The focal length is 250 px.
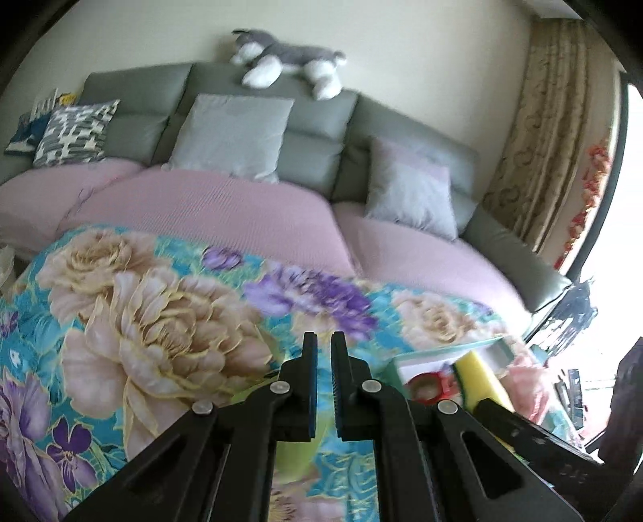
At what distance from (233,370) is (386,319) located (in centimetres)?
25.0

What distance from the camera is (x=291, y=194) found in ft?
2.45

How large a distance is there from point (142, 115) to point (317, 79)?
31.31 inches

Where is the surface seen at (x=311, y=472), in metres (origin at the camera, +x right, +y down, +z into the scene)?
(-0.008, 0.178, 0.172)

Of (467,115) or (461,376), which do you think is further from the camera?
(467,115)

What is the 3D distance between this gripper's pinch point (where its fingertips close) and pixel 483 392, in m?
0.13

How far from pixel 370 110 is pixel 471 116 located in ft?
2.56

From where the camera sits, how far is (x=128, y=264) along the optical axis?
0.29 metres

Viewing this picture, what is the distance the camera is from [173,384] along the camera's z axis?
193 mm

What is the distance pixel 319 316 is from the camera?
0.35 meters

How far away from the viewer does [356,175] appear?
945mm

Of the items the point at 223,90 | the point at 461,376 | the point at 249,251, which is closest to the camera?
the point at 461,376

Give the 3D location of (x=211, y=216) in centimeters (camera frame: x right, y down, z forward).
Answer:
(-23.5, -12.9, 48.6)

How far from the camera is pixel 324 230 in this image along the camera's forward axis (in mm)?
620

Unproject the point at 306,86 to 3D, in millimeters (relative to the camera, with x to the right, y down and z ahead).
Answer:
(-57, -804, 817)

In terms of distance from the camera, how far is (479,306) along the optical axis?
532 millimetres

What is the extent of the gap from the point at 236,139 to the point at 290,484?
0.89m

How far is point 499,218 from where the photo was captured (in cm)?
130.5

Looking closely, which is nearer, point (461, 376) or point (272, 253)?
point (461, 376)

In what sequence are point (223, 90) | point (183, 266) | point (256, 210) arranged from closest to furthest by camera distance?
point (183, 266), point (256, 210), point (223, 90)

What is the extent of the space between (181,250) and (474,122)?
171.4 cm

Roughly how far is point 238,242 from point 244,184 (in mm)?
312

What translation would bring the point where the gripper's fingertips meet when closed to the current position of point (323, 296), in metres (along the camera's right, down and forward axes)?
(0.005, -0.004, 0.254)

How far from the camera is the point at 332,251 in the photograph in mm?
547

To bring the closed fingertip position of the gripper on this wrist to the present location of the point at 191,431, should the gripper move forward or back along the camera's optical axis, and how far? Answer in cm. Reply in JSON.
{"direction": "back", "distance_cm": 8.0}

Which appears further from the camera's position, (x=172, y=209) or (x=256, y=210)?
(x=256, y=210)

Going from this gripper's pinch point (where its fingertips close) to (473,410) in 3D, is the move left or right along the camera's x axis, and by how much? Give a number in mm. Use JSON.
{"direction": "right", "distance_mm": 107}
